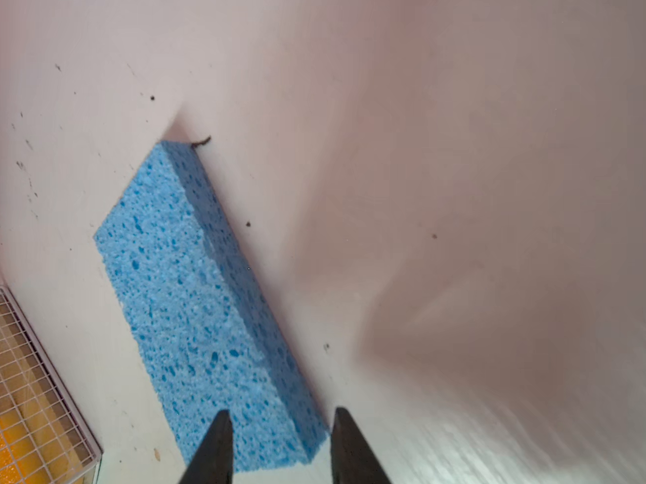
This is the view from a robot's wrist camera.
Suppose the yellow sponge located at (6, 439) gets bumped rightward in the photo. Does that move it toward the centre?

yes

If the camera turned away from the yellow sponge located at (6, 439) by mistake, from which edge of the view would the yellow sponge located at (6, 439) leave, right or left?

left

